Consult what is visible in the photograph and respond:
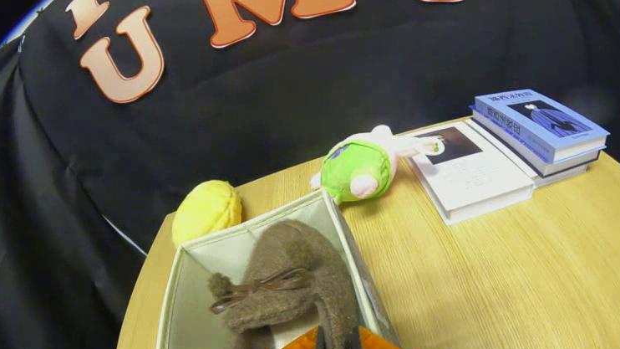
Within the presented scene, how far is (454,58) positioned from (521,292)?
0.67 m

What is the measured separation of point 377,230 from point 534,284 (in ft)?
0.85

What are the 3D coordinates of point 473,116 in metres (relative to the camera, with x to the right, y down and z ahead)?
(0.374, -0.172, 0.553)

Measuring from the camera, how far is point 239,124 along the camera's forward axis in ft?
2.42

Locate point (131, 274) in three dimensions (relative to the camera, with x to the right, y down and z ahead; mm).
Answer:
(-724, 408, 850)

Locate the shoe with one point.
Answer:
[290, 274]

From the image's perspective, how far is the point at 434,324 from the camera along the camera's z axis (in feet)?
0.81

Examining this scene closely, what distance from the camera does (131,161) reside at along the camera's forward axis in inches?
30.79

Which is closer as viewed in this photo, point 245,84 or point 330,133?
point 245,84

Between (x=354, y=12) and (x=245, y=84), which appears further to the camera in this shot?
(x=245, y=84)

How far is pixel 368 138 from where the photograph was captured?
44.6 centimetres

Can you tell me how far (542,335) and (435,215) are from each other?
0.874 ft

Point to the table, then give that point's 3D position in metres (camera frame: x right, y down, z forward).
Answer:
[507, 298], at (0.234, 0.159, 0.230)

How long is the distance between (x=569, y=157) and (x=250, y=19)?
0.74 m

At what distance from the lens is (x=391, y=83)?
672 mm

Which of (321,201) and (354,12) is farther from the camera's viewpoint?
(354,12)

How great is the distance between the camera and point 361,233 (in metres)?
0.42

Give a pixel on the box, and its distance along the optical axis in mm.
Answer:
(176, 307), 211 mm

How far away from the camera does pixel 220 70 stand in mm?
645

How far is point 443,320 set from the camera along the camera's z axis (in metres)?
0.24
